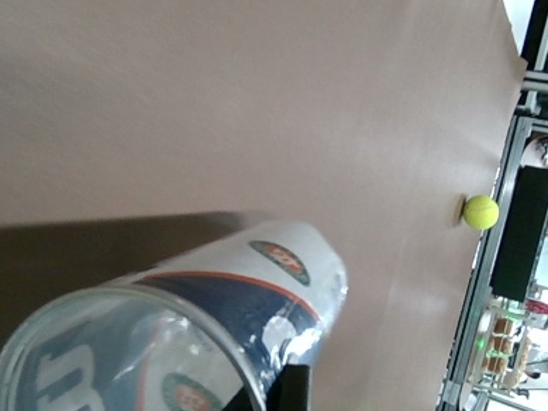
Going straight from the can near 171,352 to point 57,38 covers 0.13 m.
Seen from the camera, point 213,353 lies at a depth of 0.23 m.
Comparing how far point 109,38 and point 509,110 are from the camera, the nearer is point 109,38.
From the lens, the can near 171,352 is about 0.23 m away.
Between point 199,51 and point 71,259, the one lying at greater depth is point 199,51.
